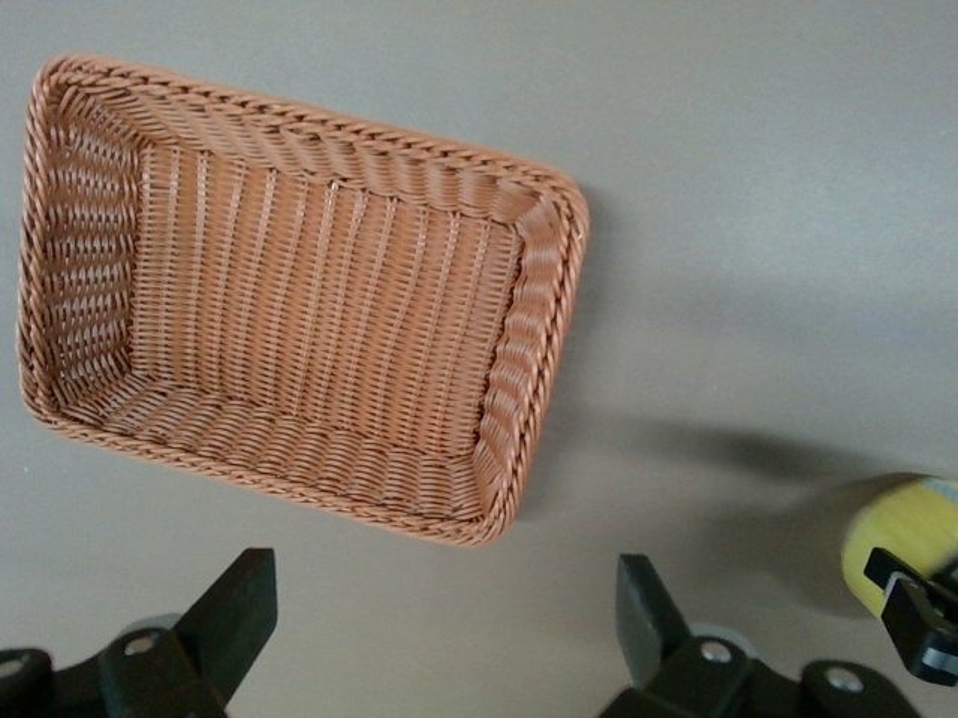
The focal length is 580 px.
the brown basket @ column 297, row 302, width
25 cm

